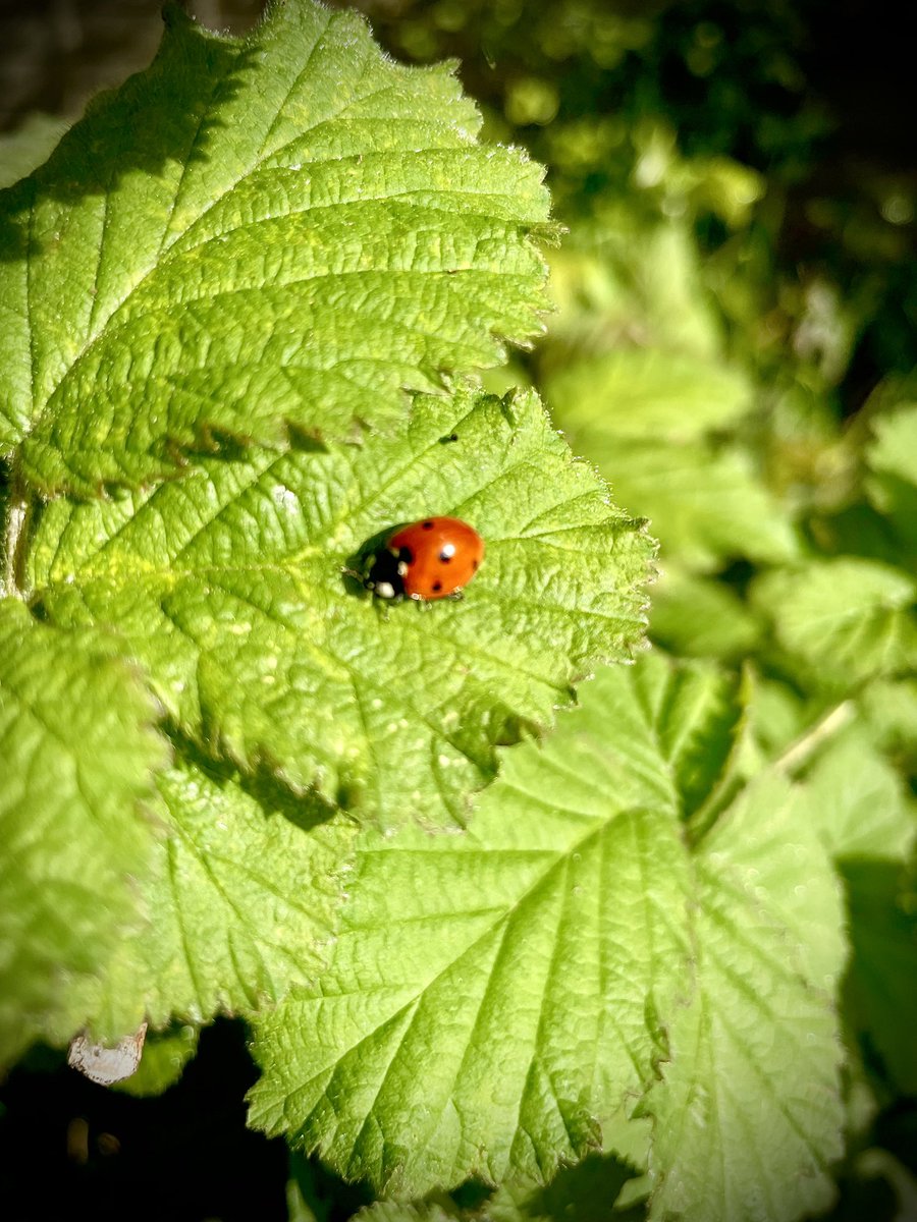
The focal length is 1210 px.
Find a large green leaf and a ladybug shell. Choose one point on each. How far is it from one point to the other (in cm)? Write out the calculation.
Large green leaf: pixel (329, 642), depth ~ 7.0 cm
Ladybug shell: pixel (436, 556), depth ~ 6.9 cm
Gap across the image ~ 0.8 cm
Depth gap = 7.0 - 6.9 = 0.1 cm
Distance = sqrt(gap across the image**2 + depth gap**2) = sqrt(0.8**2 + 0.1**2) = 0.8 cm
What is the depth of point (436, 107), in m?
0.078
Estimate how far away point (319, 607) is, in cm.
7.0
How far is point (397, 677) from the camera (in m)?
0.070
